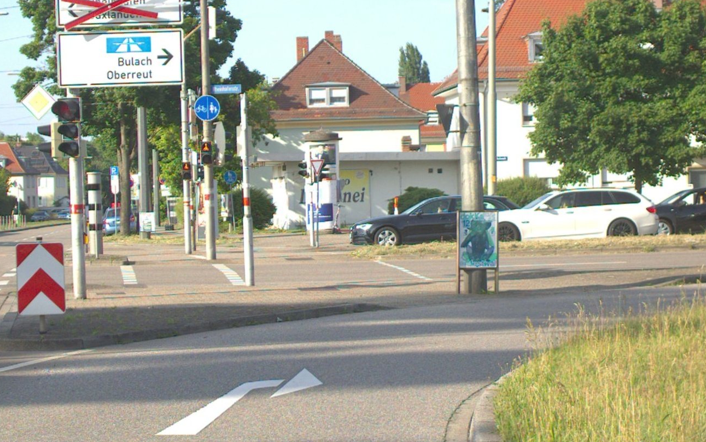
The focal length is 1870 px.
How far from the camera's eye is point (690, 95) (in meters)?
69.8

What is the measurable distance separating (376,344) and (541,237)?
81.9ft

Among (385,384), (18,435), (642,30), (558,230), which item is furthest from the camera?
(642,30)

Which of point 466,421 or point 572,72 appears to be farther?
point 572,72

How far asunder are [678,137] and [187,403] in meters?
56.2

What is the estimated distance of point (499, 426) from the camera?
1194 cm

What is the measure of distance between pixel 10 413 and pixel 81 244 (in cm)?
629

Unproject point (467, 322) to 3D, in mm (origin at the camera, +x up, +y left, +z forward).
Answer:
(-1221, -1385, 22743)

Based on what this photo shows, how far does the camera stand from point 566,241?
42301mm

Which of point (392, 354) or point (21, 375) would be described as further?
point (392, 354)

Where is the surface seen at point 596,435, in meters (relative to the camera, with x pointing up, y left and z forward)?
(-1.15, -1.32, 10.19)

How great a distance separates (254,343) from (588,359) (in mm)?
5817

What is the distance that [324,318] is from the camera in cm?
2377

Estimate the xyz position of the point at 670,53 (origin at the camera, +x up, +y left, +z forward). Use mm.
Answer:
(6136, -11698, 69581)

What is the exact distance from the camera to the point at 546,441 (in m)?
10.1

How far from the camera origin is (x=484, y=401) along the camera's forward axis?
14638mm

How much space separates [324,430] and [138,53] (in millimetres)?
16872

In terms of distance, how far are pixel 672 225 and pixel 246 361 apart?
30837 millimetres

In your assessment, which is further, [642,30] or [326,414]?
[642,30]

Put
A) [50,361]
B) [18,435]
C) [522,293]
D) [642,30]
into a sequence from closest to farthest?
1. [18,435]
2. [50,361]
3. [522,293]
4. [642,30]

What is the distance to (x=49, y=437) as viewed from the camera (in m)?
12.4

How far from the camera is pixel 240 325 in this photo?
22.3 m

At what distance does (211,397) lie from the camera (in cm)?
1500
